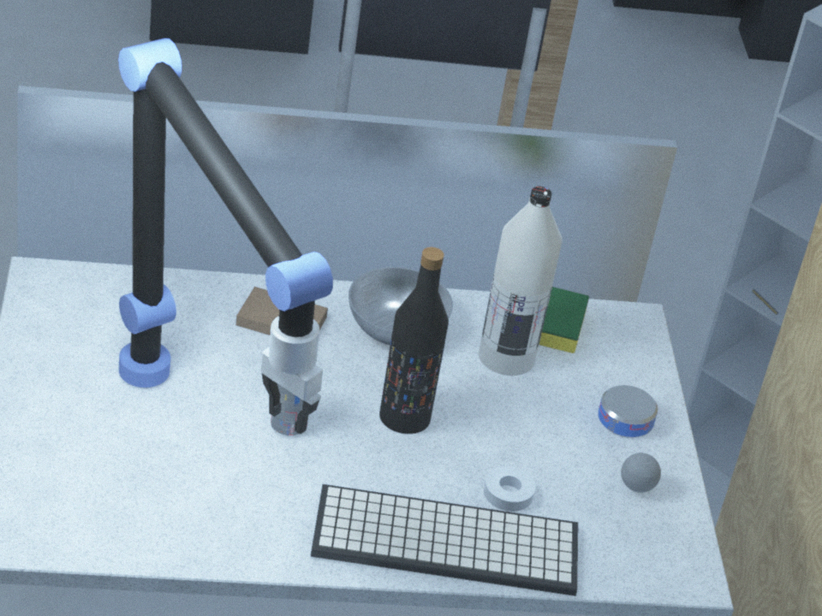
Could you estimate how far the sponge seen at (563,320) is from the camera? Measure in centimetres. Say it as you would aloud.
two hundred ninety-three centimetres
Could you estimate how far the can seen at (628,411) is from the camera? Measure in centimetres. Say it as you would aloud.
two hundred seventy-eight centimetres
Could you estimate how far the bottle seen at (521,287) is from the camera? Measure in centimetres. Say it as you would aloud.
two hundred seventy-six centimetres
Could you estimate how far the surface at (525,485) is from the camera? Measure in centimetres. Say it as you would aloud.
two hundred sixty-five centimetres
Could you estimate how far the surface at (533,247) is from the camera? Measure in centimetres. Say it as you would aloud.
two hundred seventy-one centimetres
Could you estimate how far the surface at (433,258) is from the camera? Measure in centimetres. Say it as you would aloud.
two hundred fifty-six centimetres
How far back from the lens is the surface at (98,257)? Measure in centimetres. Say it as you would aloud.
three hundred sixteen centimetres
